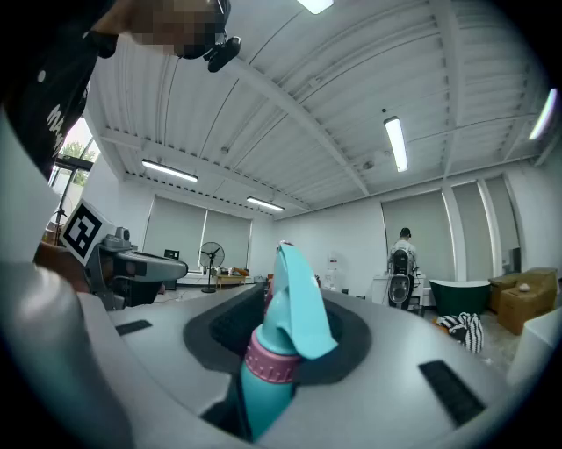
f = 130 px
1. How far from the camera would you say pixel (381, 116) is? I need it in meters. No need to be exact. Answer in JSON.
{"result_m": 1.2}
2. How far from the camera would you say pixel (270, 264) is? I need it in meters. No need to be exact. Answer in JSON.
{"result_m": 5.2}
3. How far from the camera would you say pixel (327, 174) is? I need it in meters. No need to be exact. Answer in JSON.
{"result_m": 2.7}
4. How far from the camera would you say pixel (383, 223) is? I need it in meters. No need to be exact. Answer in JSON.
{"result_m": 2.8}
